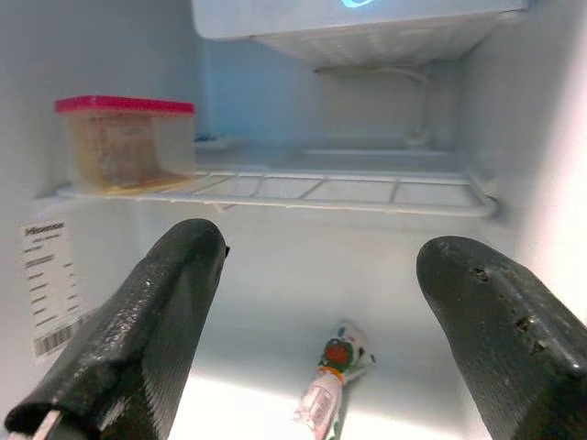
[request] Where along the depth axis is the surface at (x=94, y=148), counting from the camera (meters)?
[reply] About 0.267 meters
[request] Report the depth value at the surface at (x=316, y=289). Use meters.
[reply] About 0.353 meters
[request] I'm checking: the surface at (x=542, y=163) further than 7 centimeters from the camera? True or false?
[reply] True
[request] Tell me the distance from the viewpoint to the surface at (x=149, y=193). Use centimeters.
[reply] About 27.9 centimeters
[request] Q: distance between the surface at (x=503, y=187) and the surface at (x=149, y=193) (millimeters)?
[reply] About 238 millimeters
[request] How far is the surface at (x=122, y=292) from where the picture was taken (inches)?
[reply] About 2.6 inches
